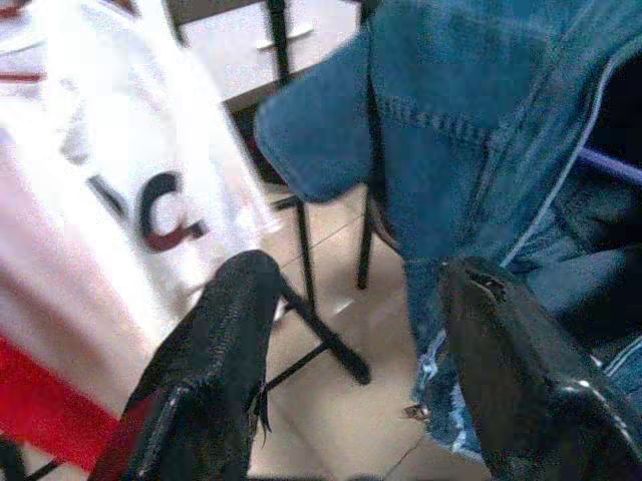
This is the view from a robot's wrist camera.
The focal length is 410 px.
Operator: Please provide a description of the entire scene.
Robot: A blue denim garment hangs on the right, and a white and red item with dark lettering is on the left. Two dark, shiny gripper fingers extend from the bottom of the view. Thin black bars stand on a light tiled floor, and a white drawer front with a handle is visible in the background.
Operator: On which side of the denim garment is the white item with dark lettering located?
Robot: The white item with dark lettering is to the left of the denim garment.
Operator: Could you estimate how far point (547, 78) is from the camera?
Robot: 21.2 centimetres
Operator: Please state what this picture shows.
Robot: The picture shows two dark gripper fingers in front of a blue denim garment and a white and red item, with a tiled floor below.
Operator: Along the viewing direction, how far away is the jacket near (471, 129)?
Robot: 25.2 centimetres
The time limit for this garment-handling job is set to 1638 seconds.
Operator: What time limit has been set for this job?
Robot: The time limit has been set to 1638 seconds.
